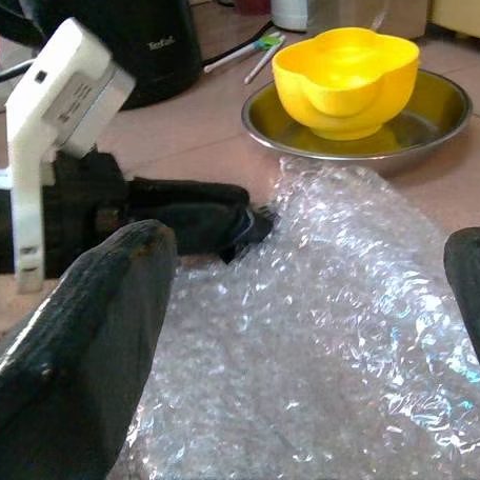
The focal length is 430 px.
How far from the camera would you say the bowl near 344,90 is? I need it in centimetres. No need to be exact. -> 27
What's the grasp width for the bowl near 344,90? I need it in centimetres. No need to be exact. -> 10
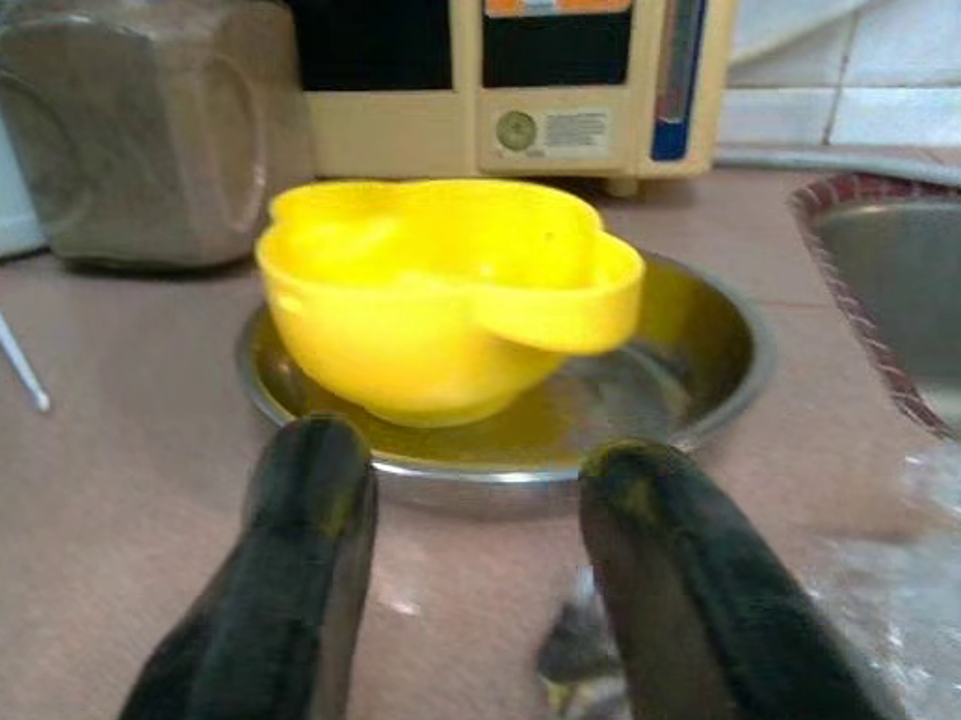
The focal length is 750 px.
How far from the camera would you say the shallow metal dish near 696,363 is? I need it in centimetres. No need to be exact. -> 25
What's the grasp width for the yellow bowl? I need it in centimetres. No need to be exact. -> 10
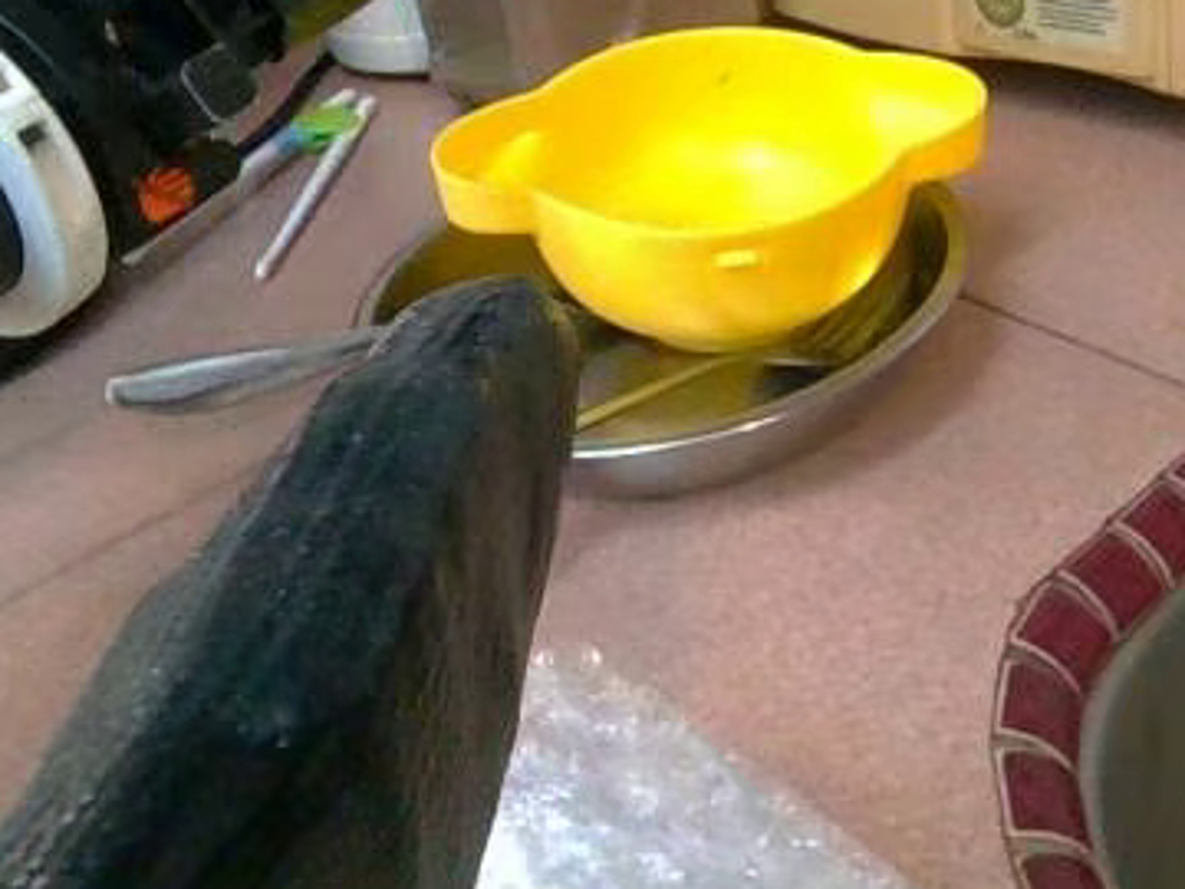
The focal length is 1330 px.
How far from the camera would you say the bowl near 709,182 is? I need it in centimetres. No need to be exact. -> 39
